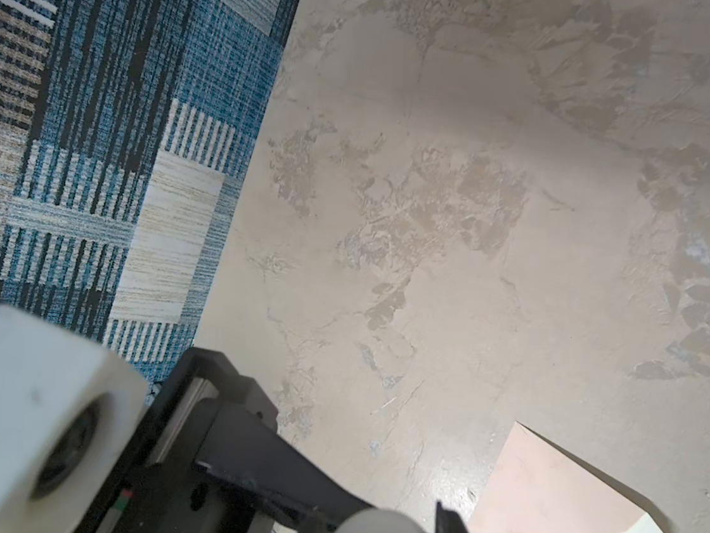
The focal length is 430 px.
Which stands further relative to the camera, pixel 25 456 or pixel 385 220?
pixel 385 220

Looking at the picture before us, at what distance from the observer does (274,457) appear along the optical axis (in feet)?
0.438

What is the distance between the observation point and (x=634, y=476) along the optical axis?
12.08 inches

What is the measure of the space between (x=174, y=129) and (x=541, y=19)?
1.631 feet

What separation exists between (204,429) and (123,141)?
57.5cm

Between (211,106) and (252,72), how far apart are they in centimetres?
8.6

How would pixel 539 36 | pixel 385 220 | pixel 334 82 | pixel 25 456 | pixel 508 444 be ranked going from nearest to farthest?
pixel 25 456
pixel 508 444
pixel 539 36
pixel 385 220
pixel 334 82

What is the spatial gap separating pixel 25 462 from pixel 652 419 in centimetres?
37.5

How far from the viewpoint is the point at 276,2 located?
0.692 m

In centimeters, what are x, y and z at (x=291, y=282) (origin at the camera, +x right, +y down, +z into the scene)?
(-8.3, 2.1, 57.8)

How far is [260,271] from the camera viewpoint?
621 mm

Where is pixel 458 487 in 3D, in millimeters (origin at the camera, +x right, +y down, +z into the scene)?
(99, 199, 392)

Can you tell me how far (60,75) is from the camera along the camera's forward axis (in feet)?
1.786

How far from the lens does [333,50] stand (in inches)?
23.06

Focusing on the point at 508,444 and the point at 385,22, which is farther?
the point at 385,22

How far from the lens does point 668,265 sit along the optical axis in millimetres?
314

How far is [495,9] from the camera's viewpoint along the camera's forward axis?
1.448 feet

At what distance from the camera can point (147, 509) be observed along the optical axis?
12.5 centimetres

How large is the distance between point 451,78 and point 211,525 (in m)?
0.444

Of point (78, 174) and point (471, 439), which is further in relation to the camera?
point (78, 174)

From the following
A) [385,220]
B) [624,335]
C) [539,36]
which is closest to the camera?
[624,335]

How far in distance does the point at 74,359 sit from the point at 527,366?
364mm

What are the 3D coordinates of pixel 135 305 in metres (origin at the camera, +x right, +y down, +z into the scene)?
(-0.341, 0.060, 0.692)
